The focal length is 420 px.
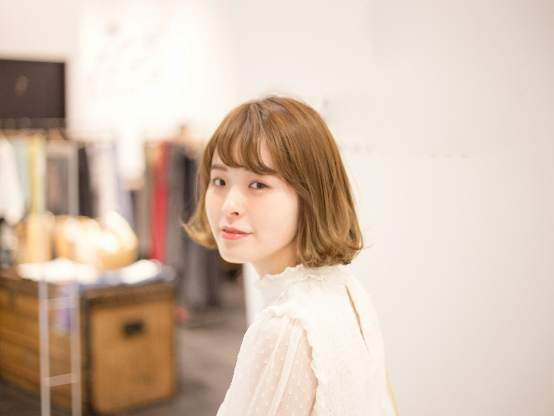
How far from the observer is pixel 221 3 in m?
3.65

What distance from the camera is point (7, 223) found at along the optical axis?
306 centimetres

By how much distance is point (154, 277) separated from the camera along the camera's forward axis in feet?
9.47

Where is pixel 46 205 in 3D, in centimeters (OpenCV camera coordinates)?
(-183, -2, 332)

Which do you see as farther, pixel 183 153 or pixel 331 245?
pixel 183 153

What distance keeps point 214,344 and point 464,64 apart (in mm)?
3569

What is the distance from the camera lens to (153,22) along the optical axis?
4133 mm

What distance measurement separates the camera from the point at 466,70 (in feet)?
2.91

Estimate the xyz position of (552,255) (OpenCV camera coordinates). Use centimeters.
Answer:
(53, 9, 80)

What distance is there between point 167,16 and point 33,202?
2203 millimetres

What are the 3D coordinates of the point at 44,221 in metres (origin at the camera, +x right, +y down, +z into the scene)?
(-1.51, 0.09, 2.73)

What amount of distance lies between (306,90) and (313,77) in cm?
4

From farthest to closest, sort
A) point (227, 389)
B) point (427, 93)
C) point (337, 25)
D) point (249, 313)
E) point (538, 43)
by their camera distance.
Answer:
1. point (227, 389)
2. point (249, 313)
3. point (337, 25)
4. point (427, 93)
5. point (538, 43)

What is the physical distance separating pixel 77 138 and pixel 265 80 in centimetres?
272

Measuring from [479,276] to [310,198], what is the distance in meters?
0.41

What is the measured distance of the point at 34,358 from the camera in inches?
109

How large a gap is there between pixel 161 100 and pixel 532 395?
407cm

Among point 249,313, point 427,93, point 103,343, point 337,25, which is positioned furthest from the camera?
point 103,343

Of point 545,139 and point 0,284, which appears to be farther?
point 0,284

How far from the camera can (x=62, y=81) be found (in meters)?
4.29

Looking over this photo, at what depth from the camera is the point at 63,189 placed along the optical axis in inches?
134

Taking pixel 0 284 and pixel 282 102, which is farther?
pixel 0 284

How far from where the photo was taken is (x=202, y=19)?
381 centimetres
